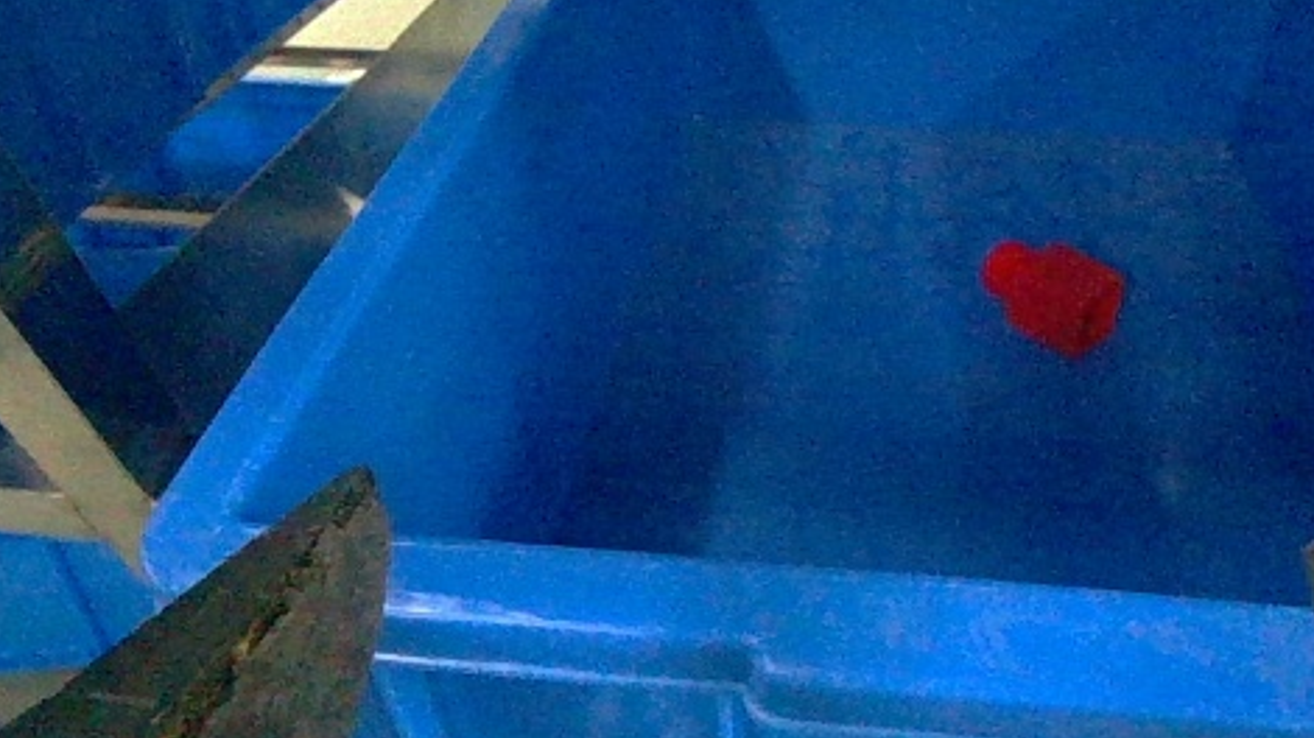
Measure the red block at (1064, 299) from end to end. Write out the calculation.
Physical size: about 6.4 cm
Edges: (986, 260), (1116, 325)
Size in the image = sqrt((1116 - 986)^2 + (325 - 260)^2) = 145 px
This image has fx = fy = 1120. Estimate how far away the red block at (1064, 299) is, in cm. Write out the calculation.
Distance = focal length * physical size / size in the image = 1120 * 6.4 / 145 = 49.4 cm
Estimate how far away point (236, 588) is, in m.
0.08
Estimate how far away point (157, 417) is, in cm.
44.2
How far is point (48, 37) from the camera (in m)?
0.56
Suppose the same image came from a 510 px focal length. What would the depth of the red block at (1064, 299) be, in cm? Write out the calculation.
Distance = focal length * physical size / size in the image = 510 * 6.4 / 145 = 22.5 cm
